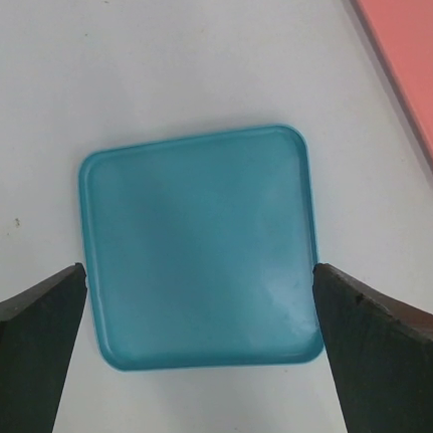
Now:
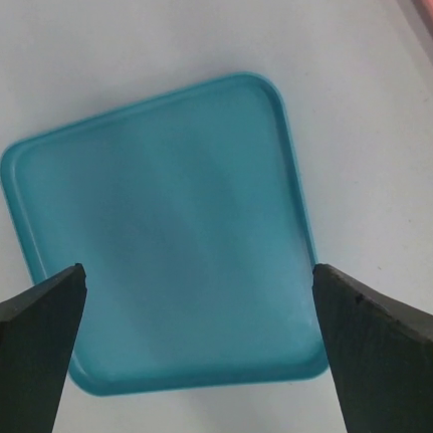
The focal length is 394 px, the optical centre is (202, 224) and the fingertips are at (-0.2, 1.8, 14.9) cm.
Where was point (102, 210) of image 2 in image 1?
[152, 213]
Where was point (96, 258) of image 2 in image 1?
[139, 251]
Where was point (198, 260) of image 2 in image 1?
[222, 261]
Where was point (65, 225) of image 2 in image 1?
[119, 222]
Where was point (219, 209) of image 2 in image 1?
[246, 223]
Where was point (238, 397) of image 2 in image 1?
[240, 377]
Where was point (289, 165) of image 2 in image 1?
[306, 195]
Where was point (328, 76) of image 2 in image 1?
[339, 136]
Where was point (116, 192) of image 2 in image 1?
[165, 200]
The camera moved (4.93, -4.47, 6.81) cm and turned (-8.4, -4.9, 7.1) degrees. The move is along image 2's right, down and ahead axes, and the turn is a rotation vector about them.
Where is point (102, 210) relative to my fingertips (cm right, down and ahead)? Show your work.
Same point in image 1: (152, 213)
Lens distortion: small
With the camera's turn undone = (152, 213) rotated by (8.4, 4.9, -7.1) degrees = (181, 159)
Disparity in x = 181 - 102 = 79 px
Pixels from centre = 181 - 202 = -21 px
Depth = (focal length * move right - pixels from centre * move ahead) / disparity = (394 * 4.93 - (-21) * 6.81) / 79 = (1942.42 - (-143.01)) / 79 = 2085.43 / 79 = 26.4 cm
Right of the camera = (x - centre x) * depth / focal length = (102 - 202) * 26.4 / 394 = -6.7 cm
Down from the camera = (y - centre y) * depth / focal length = (210 - 224) * 26.4 / 394 = -0.9 cm
Offset = (right, down, depth) - fingertips = (-6.7, -0.9, 26.4) - (-0.2, 1.8, 14.9) = (-6.5, -2.7, 11.5) cm
Between the fingers? no
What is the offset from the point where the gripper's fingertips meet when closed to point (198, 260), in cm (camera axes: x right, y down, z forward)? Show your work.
Same point in image 1: (222, 261)
Lens distortion: small
With the camera's turn undone = (222, 261) rotated by (8.4, 4.9, -7.1) degrees = (257, 198)
Disparity in y = 198 - 260 = -62 px
Pixels from centre = 198 - 224 = -26 px
Depth = (focal length * move down - pixels from centre * move ahead) / disparity = (394 * (-4.47) - (-26) * 6.81) / (-62) = (-1761.18 - (-177.06)) / (-62) = -1584.12 / (-62) = 25.6 cm
Right of the camera = (x - centre x) * depth / focal length = (198 - 202) * 25.6 / 394 = -0.3 cm
Down from the camera = (y - centre y) * depth / focal length = (260 - 224) * 25.6 / 394 = 2.3 cm
Offset = (right, down, depth) - fingertips = (-0.3, 2.3, 25.6) - (-0.2, 1.8, 14.9) = (-0.1, 0.5, 10.7) cm
Between the fingers? no
